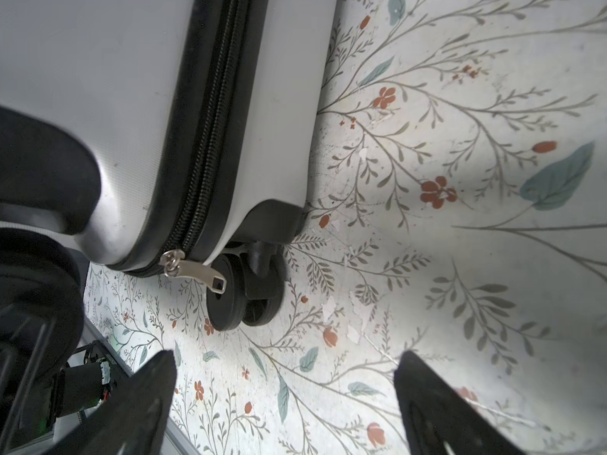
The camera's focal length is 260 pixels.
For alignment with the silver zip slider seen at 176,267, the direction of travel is left.
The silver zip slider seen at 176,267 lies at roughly 0.132 meters from the camera.
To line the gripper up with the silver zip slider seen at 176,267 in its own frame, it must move 0.007 meters up.
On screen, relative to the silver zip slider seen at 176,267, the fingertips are lower.
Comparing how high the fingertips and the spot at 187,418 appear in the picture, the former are higher.
